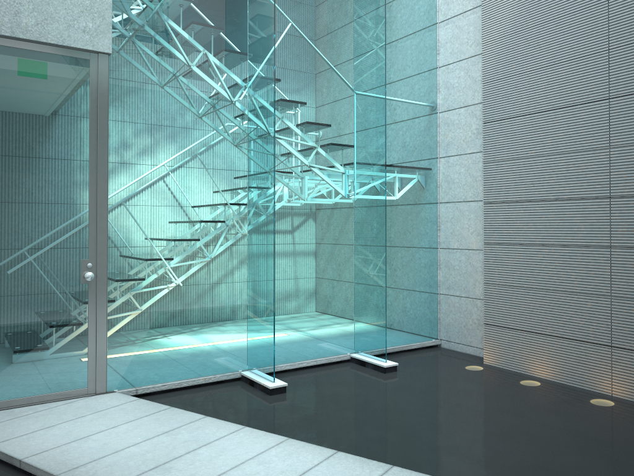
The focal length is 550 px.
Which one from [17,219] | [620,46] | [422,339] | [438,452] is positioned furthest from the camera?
[422,339]

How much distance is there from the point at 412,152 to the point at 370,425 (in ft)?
8.28

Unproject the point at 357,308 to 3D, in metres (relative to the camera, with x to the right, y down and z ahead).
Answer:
(0.32, 0.70, 4.32)

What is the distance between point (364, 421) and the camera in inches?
118

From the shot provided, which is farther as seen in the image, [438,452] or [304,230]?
[304,230]

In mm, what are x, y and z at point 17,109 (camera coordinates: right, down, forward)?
(-1675, -611, 3064)

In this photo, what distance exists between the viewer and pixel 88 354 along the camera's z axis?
325 centimetres

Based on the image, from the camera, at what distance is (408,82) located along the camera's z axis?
4.71m

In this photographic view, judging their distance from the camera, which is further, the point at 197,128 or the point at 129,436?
the point at 197,128

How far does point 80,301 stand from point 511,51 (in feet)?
11.2

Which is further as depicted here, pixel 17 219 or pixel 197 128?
pixel 197 128

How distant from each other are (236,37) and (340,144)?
1118 mm

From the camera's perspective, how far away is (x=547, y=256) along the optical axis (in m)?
3.81

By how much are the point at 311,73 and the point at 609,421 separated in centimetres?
298

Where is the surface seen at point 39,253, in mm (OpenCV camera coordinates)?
(-1574, 194, 3118)

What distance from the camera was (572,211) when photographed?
12.0ft

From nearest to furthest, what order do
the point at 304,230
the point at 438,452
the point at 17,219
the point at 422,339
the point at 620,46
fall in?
the point at 438,452, the point at 17,219, the point at 620,46, the point at 304,230, the point at 422,339

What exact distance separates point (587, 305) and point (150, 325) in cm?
281

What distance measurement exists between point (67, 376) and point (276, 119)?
7.07 ft

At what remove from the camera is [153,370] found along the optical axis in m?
3.46

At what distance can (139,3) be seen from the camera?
3.45m

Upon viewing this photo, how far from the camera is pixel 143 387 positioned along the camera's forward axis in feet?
11.2

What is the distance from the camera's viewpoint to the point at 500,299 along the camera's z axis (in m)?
4.13
